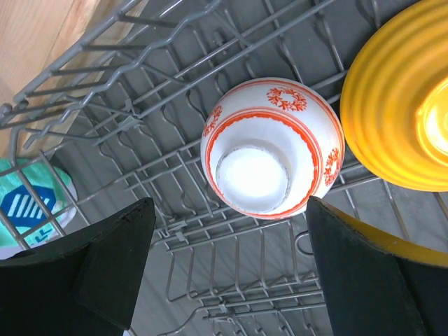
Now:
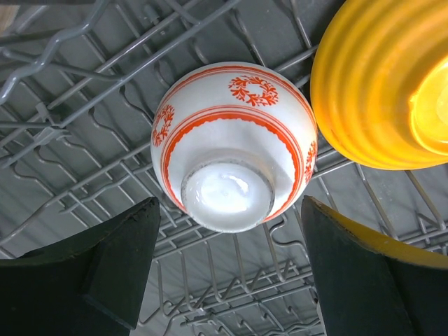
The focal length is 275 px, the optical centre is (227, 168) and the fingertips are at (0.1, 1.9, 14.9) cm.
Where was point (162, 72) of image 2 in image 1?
[220, 82]
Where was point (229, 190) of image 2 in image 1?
[254, 173]
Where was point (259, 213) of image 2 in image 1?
[277, 199]
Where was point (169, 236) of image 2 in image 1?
[205, 226]
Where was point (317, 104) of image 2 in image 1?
[345, 118]
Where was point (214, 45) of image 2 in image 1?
[264, 64]
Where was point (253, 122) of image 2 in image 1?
[281, 122]
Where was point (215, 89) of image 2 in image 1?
[256, 95]
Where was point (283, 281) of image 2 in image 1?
[304, 292]
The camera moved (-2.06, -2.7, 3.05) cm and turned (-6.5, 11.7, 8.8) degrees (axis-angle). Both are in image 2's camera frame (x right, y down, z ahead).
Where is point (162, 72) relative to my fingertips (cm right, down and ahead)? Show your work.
Same point in image 1: (220, 82)
Lens distortion: small
With the camera's turn undone = (220, 82) rotated by (6.5, -11.7, -8.8) degrees = (144, 50)
Shift in y = 50 − 72 = -22 px
Pixels from centre = 50 − 168 = -118 px
Depth = (focal length × move down − pixels from centre × move ahead) / shift = (275 × (-2.7) − (-118) × 3.05) / (-22) = (-742.5 − (-359.9)) / (-22) = -382.6 / (-22) = 17.4 cm
Right of the camera = (x − centre x) × depth / focal length = (162 − 227) × 17.4 / 275 = -4.1 cm
Down from the camera = (y − centre y) × depth / focal length = (72 − 168) × 17.4 / 275 = -6.1 cm
From the fingertips = (right, down, depth) − fingertips = (-4.1, -6.1, 17.4) − (0.1, 1.9, 14.9) = (-4.2, -8.0, 2.5) cm
Between the fingers? no
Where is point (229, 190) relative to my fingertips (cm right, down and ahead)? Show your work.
Same point in image 1: (254, 173)
Lens distortion: small
With the camera's turn undone = (254, 173) rotated by (6.5, -11.7, -8.8) degrees = (196, 142)
Shift in y = 142 − 190 = -48 px
Pixels from centre = 142 − 168 = -26 px
Depth = (focal length × move down − pixels from centre × move ahead) / shift = (275 × (-2.7) − (-26) × 3.05) / (-48) = (-742.5 − (-79.3)) / (-48) = -663.2 / (-48) = 13.8 cm
Right of the camera = (x − centre x) × depth / focal length = (229 − 227) × 13.8 / 275 = 0.1 cm
Down from the camera = (y − centre y) × depth / focal length = (190 − 168) × 13.8 / 275 = 1.1 cm
From the fingertips = (right, down, depth) − fingertips = (0.1, 1.1, 13.8) − (0.1, 1.9, 14.9) = (0.0, -0.8, -1.1) cm
Between the fingers? maybe
